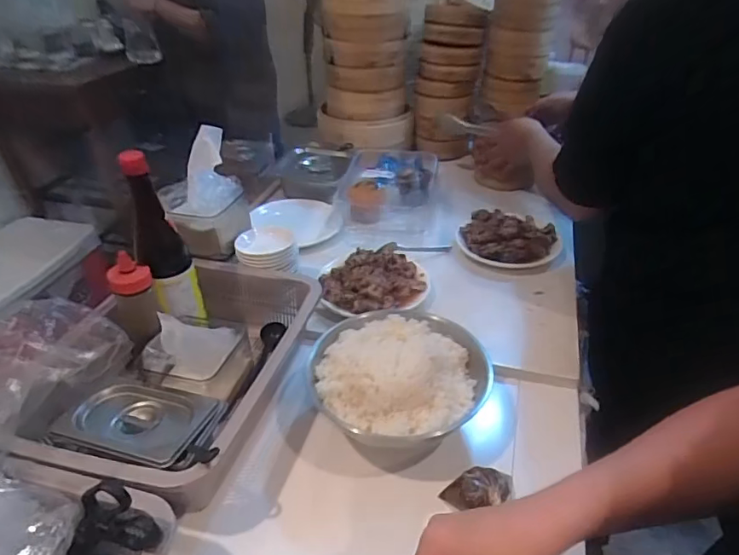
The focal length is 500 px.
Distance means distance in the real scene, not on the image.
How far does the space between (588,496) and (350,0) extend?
115.3cm

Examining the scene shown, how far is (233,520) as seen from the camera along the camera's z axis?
1.809ft

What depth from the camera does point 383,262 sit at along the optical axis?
0.89 m

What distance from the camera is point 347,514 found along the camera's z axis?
55.5 centimetres

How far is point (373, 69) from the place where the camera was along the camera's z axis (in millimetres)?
1244

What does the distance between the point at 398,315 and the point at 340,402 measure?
0.517 ft

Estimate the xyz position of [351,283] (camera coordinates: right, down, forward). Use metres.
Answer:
(-0.027, 0.013, 0.850)

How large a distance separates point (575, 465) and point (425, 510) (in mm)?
298

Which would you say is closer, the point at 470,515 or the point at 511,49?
the point at 470,515

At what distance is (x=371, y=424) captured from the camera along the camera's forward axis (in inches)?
23.12

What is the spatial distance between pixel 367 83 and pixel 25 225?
4.803 feet

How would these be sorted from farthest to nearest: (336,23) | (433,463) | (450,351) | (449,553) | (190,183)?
1. (336,23)
2. (190,183)
3. (450,351)
4. (433,463)
5. (449,553)

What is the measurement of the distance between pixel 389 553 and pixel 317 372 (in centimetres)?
23.6

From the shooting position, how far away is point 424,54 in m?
1.33

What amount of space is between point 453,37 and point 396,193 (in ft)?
1.51

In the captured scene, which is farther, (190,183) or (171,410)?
(190,183)

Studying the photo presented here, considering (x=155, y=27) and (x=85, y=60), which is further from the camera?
(x=85, y=60)

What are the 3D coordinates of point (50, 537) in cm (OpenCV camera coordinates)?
(-24.6, 20.2, 38.0)

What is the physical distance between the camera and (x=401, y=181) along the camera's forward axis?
110.4 cm

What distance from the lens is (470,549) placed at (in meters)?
0.31

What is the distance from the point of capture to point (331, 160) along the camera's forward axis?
1.23 meters

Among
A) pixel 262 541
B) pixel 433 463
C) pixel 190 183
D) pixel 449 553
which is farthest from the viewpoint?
pixel 190 183

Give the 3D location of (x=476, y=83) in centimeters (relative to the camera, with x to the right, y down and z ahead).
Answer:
(27.0, -47.1, 129.1)
